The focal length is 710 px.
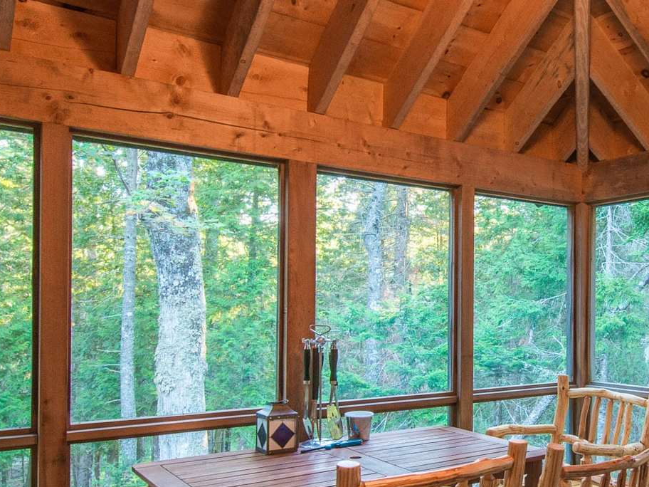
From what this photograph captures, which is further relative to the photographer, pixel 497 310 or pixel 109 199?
pixel 497 310

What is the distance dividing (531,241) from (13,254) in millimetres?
2868

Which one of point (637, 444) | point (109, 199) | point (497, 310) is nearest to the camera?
point (637, 444)

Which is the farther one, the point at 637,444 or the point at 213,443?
the point at 213,443

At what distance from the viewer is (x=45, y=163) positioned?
11.4 ft

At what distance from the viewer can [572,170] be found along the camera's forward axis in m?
4.67

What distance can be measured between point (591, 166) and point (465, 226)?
1.10m

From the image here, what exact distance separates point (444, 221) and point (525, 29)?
1.22m

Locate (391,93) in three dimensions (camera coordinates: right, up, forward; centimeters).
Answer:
(42, 83, 412)

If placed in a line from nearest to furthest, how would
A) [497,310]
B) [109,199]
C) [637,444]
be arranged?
1. [637,444]
2. [109,199]
3. [497,310]

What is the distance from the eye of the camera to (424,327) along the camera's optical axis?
4.23 metres

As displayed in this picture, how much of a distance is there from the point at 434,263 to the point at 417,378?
71 centimetres

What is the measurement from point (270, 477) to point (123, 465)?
3.31ft

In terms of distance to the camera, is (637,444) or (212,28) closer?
(637,444)

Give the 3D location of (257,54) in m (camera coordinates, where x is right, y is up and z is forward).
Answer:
(-0.27, 0.94, 3.94)

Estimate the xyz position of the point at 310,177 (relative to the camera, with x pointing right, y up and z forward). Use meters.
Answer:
(-0.02, 0.33, 3.90)

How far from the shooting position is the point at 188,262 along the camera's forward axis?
3693 millimetres

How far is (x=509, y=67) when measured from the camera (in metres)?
3.97

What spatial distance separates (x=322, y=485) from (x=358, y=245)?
5.67 ft

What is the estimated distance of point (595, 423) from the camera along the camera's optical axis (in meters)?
3.57

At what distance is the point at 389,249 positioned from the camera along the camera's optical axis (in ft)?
13.8

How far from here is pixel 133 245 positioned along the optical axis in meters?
3.63

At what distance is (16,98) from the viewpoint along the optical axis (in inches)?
135
